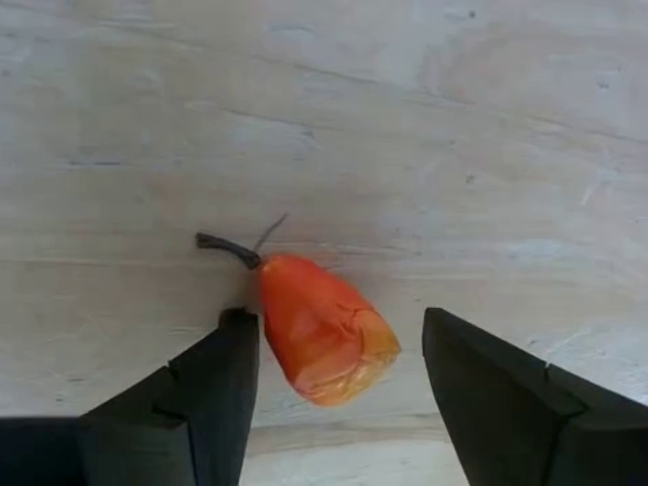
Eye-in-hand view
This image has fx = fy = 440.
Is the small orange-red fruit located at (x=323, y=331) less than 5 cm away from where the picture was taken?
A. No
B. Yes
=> A.
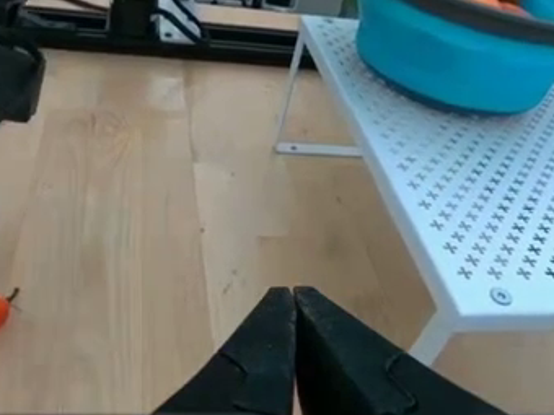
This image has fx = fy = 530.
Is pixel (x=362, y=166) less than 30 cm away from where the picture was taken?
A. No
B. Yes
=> A.
